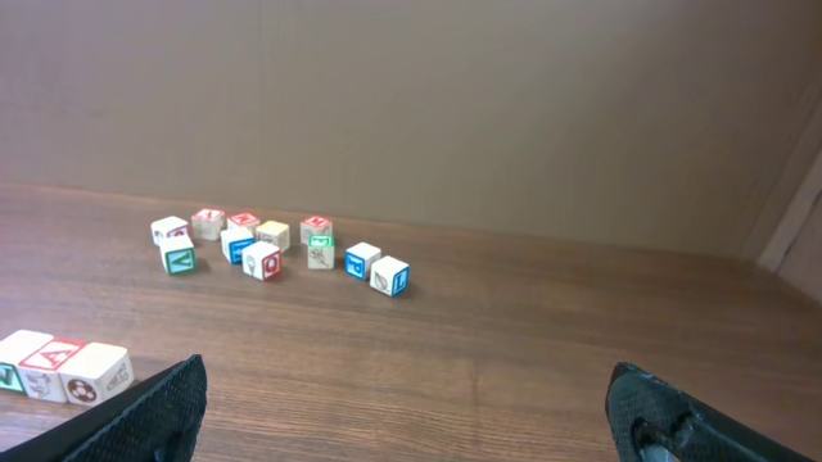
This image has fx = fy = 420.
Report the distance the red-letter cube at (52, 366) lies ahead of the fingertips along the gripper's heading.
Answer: 150 mm
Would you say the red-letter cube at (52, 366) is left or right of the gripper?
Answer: left
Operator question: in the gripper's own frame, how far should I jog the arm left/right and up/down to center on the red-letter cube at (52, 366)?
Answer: left: 250 mm and down: 136 mm
